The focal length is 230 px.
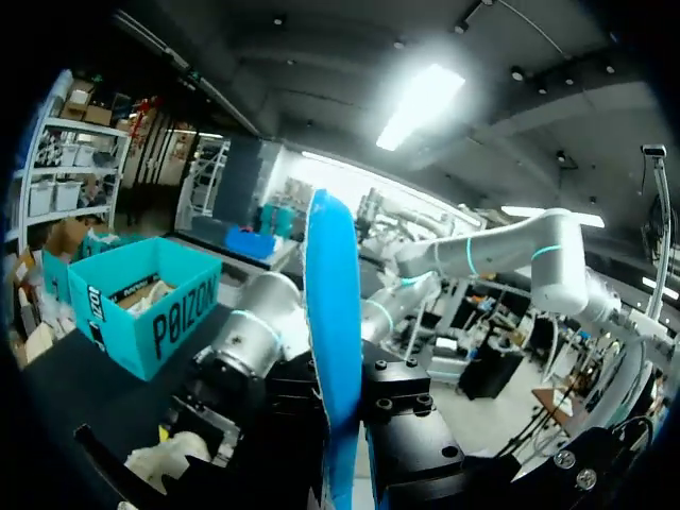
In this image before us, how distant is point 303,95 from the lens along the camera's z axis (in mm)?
3393

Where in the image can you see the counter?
[53,388]

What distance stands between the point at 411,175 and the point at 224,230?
183.03 inches

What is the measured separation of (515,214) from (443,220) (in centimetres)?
403.0

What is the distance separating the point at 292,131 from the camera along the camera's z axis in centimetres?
496.9

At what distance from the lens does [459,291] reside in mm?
1964

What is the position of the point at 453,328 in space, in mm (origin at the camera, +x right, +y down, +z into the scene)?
(1187, 746, 2231)

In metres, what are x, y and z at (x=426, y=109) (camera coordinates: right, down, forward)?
(0.841, -1.591, 1.860)

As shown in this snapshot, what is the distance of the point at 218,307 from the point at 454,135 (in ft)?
12.380

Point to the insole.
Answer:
[332,320]

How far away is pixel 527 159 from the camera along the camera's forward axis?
236.4 centimetres

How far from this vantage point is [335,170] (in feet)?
17.112

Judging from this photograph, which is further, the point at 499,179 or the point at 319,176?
the point at 319,176

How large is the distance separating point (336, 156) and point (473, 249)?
528.9cm

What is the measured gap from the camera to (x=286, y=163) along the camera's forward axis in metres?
5.224

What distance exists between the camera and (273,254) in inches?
63.26

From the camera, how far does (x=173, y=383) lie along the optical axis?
0.300m

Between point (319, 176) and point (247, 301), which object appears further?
point (319, 176)
